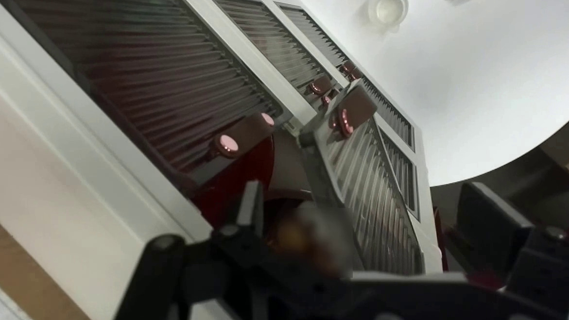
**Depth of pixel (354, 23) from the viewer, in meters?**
0.886 meters.

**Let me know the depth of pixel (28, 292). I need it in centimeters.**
17.6 centimeters.

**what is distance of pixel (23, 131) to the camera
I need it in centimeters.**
15.8 centimeters.

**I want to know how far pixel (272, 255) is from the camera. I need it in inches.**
3.9 inches.

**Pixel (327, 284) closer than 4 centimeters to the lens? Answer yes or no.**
No.

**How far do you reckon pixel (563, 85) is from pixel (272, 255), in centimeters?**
95.3 centimeters.

